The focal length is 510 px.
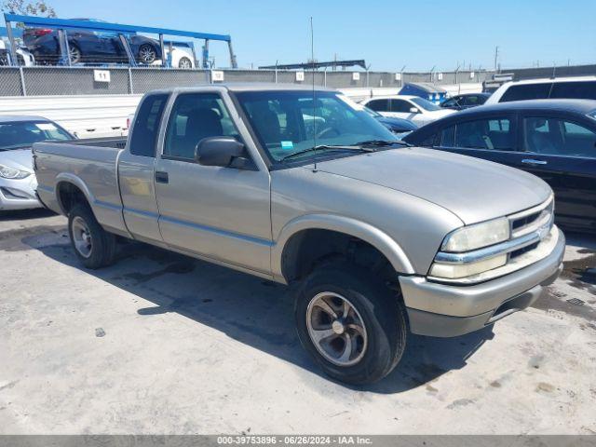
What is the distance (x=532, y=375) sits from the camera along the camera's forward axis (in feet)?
11.1

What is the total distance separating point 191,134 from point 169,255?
7.48 feet

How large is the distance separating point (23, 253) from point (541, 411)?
5.93 m

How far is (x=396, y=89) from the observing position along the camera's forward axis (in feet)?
84.8

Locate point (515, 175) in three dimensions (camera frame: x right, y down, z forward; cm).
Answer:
(154, -34, 362)

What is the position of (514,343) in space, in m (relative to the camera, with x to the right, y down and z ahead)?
(1.61, 0.89, 3.79)

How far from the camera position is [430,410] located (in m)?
3.05

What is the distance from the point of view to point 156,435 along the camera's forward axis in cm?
290

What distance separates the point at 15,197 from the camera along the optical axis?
773 centimetres

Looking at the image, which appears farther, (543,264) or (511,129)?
(511,129)

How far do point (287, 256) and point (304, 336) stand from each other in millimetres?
555

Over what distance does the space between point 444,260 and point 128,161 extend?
3128 millimetres

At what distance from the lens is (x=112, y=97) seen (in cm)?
1542

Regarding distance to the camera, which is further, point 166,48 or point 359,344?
point 166,48

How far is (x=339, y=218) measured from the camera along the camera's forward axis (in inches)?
122

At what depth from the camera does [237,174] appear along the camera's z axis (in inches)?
146

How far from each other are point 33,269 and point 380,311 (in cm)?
442

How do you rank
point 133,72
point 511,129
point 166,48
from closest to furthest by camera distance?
point 511,129, point 133,72, point 166,48

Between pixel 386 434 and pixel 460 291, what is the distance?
35.5 inches

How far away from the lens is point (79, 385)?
3414 millimetres

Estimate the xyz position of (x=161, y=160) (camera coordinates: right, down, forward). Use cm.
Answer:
(-116, -54, 435)

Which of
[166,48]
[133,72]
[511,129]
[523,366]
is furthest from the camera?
[166,48]

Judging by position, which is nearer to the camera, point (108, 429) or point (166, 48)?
point (108, 429)
